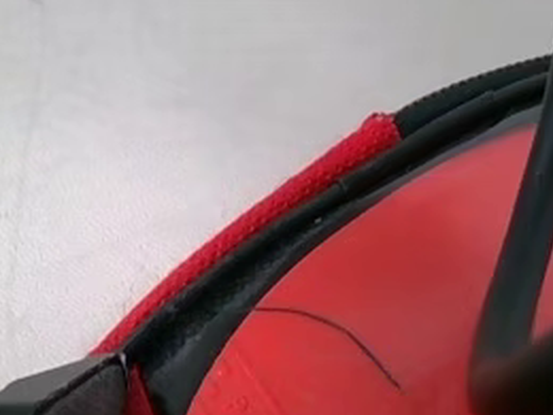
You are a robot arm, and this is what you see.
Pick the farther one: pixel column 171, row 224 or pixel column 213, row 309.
Pixel column 171, row 224.
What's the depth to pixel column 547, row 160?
104 mm.
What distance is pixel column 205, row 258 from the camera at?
109 mm.
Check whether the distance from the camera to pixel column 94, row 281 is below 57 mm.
No.
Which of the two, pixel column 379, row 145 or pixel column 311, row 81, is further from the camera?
Pixel column 311, row 81.
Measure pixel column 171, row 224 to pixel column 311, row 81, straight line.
36 mm.
